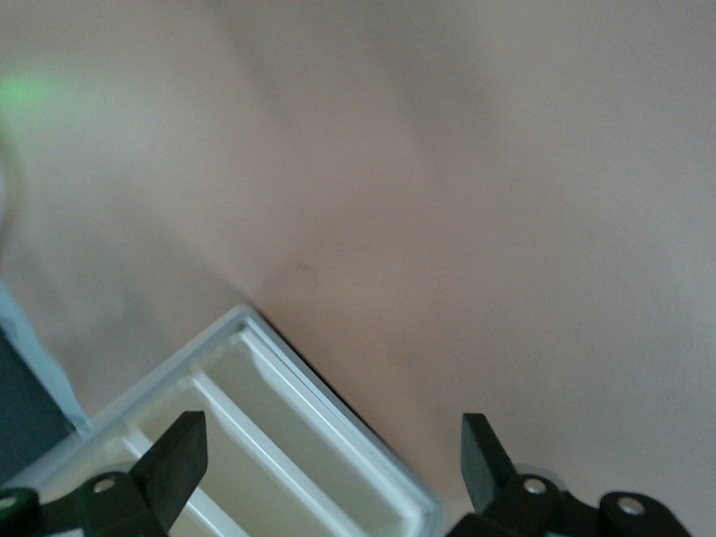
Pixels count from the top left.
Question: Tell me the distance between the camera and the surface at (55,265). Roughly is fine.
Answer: 52 cm

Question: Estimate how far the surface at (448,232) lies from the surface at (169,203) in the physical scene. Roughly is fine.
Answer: 26 cm

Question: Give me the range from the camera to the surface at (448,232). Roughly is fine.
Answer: 31 cm

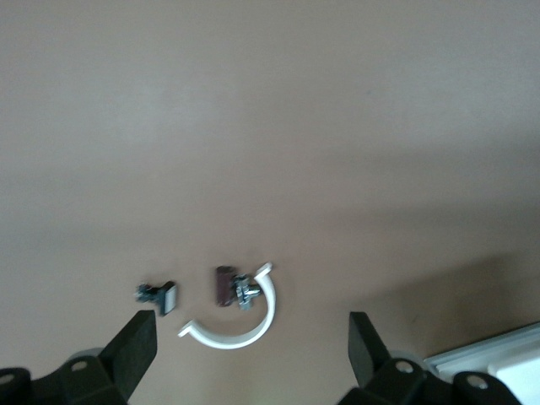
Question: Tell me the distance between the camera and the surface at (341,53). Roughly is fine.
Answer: 46 cm

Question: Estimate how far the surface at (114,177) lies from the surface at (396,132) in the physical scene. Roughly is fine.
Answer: 44 cm

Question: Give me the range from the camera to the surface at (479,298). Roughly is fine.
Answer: 54 cm

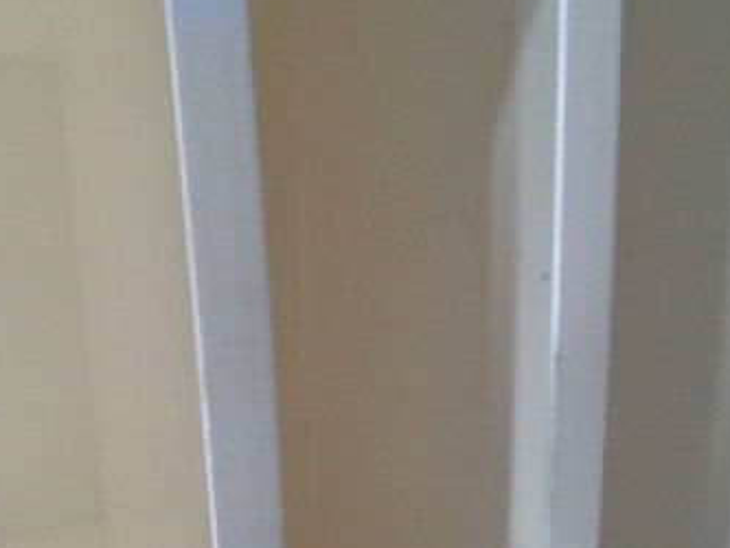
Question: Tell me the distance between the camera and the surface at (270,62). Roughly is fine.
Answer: 30 cm

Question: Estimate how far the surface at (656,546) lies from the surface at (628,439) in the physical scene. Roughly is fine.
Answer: 3 cm

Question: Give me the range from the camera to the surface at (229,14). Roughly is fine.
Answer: 12 cm

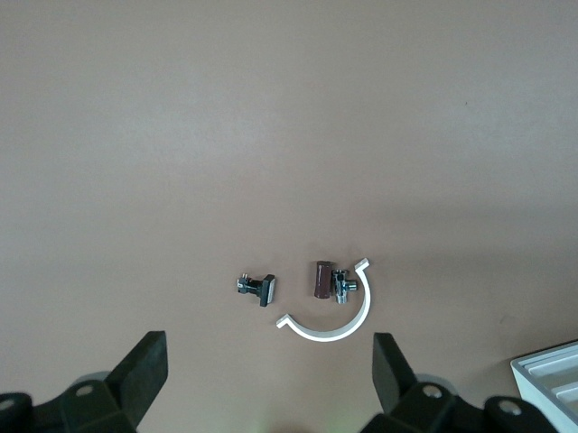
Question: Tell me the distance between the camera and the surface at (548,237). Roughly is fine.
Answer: 59 cm

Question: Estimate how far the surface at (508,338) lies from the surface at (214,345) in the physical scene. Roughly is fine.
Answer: 54 cm

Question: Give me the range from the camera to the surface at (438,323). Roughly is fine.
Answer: 63 cm

